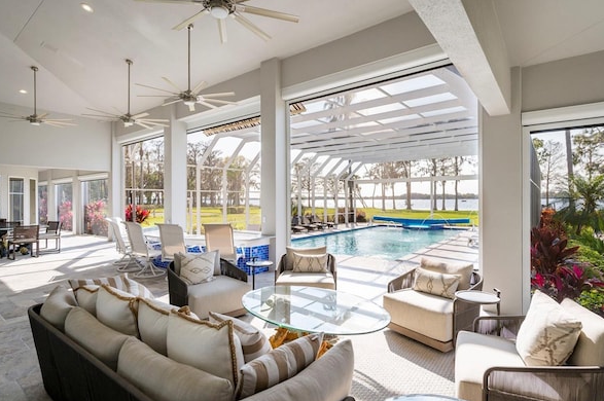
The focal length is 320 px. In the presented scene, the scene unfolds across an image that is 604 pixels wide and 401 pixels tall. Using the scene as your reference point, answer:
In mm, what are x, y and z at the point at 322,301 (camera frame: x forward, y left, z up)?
(3123, -203, -988)

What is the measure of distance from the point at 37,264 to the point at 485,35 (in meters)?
9.05

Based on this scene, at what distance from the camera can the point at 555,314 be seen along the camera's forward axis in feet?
6.04

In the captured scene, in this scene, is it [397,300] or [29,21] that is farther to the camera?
[29,21]

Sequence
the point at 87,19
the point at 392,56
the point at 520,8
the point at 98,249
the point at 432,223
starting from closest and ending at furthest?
the point at 520,8, the point at 392,56, the point at 87,19, the point at 98,249, the point at 432,223

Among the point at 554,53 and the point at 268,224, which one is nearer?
the point at 554,53

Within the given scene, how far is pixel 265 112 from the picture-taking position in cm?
582

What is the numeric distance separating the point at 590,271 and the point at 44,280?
8113mm

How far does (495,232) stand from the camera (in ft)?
12.2

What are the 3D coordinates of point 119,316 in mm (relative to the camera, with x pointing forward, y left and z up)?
(1797, 1005, -640)

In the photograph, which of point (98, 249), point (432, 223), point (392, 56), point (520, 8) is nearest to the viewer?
point (520, 8)

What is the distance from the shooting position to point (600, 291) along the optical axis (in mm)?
3353

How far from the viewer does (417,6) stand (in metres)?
1.57

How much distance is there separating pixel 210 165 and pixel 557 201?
28.0ft

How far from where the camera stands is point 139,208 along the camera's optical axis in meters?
9.98

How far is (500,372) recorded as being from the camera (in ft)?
5.76

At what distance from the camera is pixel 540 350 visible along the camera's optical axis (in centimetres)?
180

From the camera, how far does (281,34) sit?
16.3 feet

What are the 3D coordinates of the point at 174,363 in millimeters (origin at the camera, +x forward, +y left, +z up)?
(1329, 522, -669)

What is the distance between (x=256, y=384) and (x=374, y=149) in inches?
459

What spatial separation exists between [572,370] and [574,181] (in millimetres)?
2766

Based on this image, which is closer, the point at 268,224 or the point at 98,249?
the point at 268,224

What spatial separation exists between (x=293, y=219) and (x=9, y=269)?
863 cm
